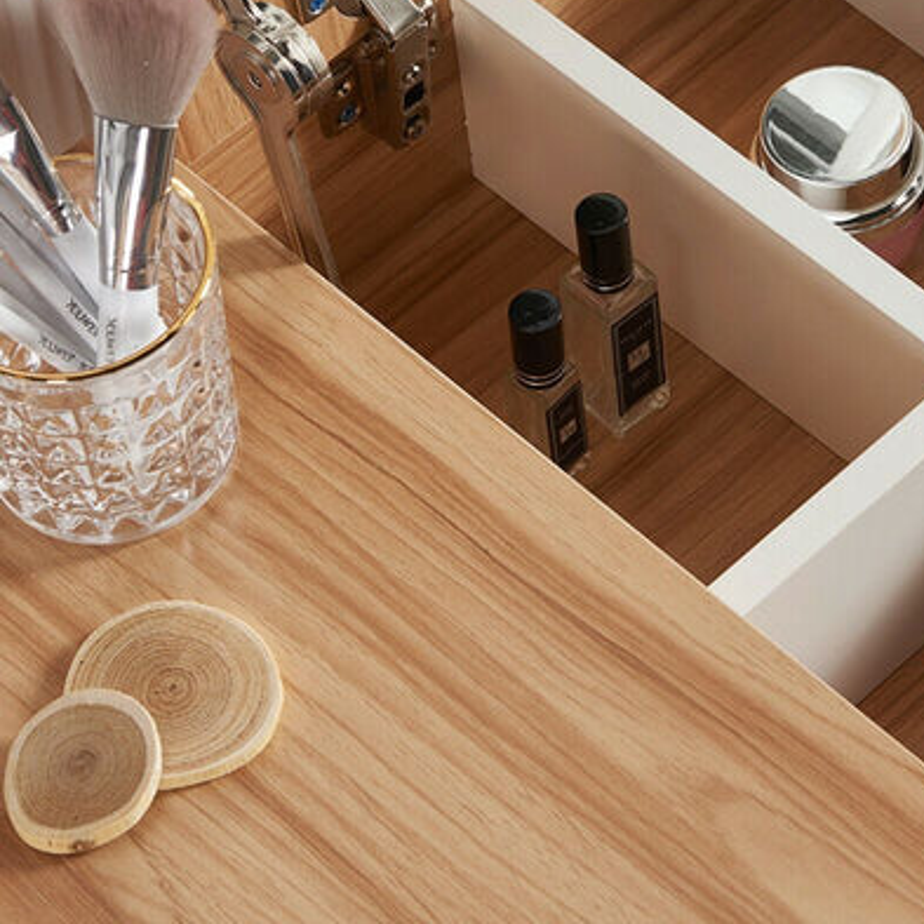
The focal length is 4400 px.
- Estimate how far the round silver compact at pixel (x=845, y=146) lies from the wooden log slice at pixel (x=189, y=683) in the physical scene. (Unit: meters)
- The wooden log slice at pixel (x=189, y=683) and the round silver compact at pixel (x=845, y=146) are 0.283 m apart.
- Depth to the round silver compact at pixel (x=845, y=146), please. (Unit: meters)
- From where the picture was taken, the round silver compact at pixel (x=845, y=146) is about 1.357 m away.
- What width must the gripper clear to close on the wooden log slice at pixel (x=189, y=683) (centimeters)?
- The physical width of the wooden log slice at pixel (x=189, y=683) comes out to 5.4 cm.
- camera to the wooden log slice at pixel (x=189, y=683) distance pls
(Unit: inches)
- From where the picture was taken, the wooden log slice at pixel (x=189, y=683) is about 46.4 in away.
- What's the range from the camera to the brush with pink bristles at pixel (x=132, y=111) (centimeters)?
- The estimated depth of the brush with pink bristles at pixel (x=132, y=111) from the camera is 116.8 cm.
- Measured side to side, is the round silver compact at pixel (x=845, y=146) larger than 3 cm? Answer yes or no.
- yes
